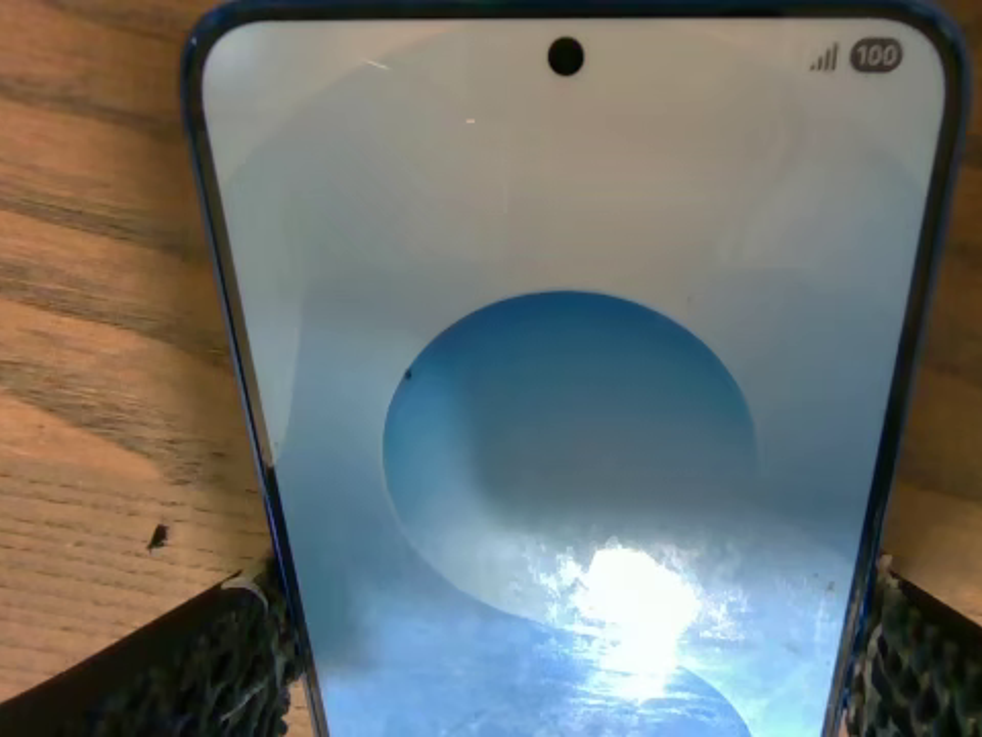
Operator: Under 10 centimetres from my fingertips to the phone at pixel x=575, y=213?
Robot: yes
